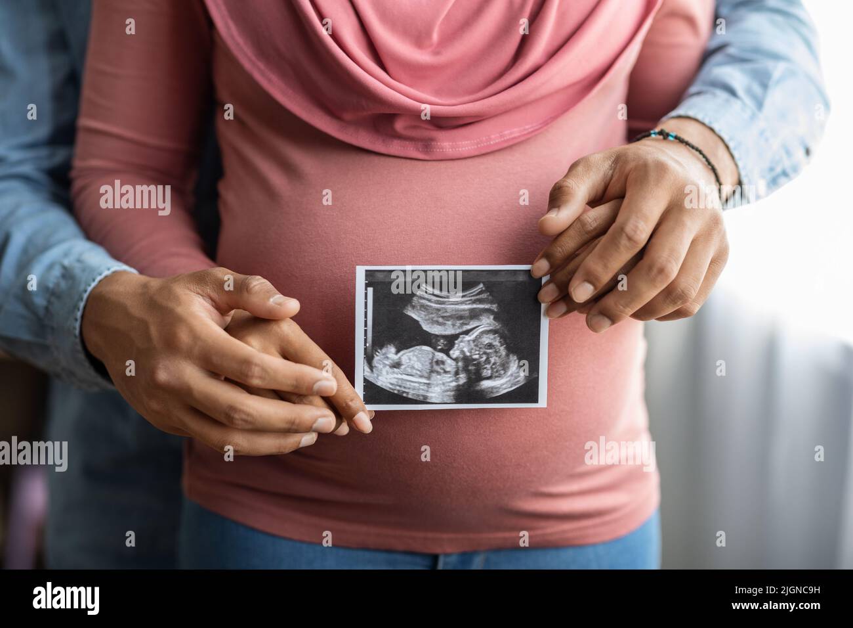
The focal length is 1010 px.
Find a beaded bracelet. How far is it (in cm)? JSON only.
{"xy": [687, 144], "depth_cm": 63.1}
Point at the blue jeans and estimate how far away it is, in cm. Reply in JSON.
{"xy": [287, 554], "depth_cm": 66.6}
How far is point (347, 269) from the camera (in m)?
0.626
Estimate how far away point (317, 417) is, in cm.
58.4
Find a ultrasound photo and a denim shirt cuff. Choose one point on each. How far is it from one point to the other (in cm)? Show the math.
Ultrasound photo: pixel (449, 337), depth ≈ 61.5 cm
Denim shirt cuff: pixel (73, 316), depth ≈ 64.6 cm
Difference across the image ≈ 24.0 cm
Depth difference = 64.6 − 61.5 = 3.1 cm
Straight-line distance = √(difference across the image² + depth difference²) = √(24.0² + 3.1²) = 24.2 cm
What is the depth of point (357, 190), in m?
0.628
